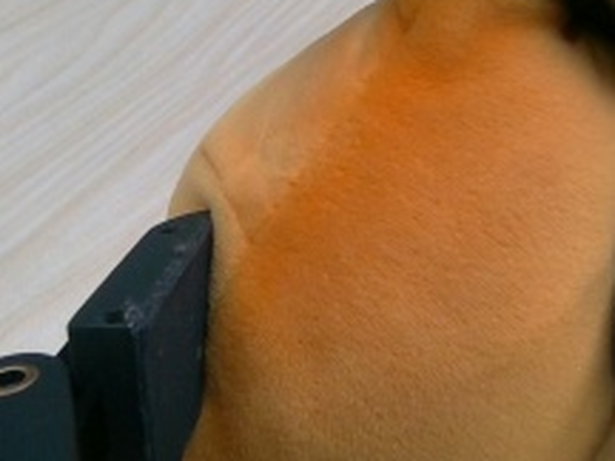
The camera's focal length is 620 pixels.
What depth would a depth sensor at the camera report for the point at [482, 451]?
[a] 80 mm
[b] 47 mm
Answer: a
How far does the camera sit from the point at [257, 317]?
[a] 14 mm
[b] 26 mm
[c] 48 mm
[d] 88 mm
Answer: d
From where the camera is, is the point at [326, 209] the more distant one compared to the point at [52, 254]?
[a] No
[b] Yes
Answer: a
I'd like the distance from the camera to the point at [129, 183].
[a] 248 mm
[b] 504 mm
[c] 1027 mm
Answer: a
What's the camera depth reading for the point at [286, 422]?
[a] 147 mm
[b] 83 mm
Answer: b
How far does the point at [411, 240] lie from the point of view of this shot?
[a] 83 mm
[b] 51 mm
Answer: a
